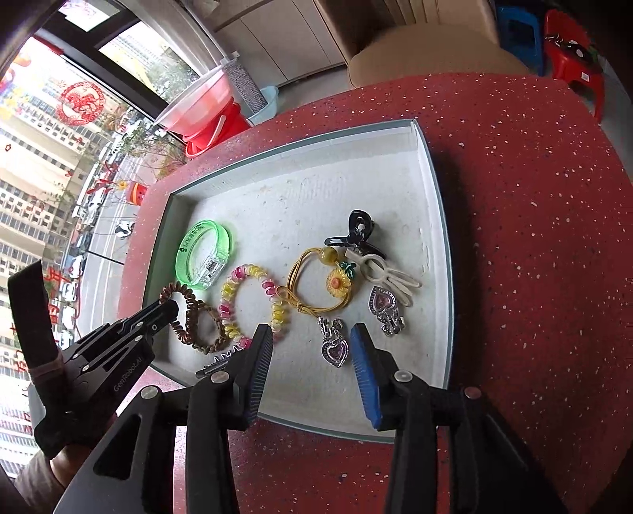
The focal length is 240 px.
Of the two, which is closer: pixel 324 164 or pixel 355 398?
pixel 355 398

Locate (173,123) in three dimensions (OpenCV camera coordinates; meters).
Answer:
(-0.541, -0.583, 0.723)

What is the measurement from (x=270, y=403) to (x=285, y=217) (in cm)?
15.6

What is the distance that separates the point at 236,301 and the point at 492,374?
0.686ft

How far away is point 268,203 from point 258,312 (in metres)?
0.102

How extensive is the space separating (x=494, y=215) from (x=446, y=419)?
0.478ft

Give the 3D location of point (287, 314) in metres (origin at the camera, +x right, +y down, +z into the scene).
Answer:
(-0.017, 0.034, 0.182)

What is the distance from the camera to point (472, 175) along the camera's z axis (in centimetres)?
14.9

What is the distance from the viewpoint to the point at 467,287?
5.30 inches

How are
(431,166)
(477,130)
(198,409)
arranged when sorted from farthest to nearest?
(477,130), (431,166), (198,409)

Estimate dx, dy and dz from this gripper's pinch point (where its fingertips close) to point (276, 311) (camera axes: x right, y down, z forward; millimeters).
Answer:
(-26, -5, 51)

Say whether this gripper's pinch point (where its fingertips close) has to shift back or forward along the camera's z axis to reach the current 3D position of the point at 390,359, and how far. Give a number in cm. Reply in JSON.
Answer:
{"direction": "back", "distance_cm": 3.9}

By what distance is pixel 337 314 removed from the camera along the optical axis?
0.166 m

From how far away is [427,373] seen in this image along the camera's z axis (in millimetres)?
130

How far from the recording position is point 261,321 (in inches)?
7.52

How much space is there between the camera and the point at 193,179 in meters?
0.323

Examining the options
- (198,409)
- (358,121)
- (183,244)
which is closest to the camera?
(198,409)

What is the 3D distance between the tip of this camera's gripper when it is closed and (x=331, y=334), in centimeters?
3.5

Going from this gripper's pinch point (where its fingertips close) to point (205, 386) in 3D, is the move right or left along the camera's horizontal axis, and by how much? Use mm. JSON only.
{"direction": "left", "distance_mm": 38}

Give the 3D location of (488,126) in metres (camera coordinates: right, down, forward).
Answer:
(0.165, -0.133, 0.149)

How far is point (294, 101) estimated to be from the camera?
117.6 cm

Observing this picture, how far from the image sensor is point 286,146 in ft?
0.629

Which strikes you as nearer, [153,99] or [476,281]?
[476,281]

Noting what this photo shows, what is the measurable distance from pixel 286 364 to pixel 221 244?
0.126 meters

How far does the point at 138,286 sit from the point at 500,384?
0.447m

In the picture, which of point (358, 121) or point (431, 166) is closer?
point (431, 166)

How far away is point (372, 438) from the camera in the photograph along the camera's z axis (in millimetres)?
104
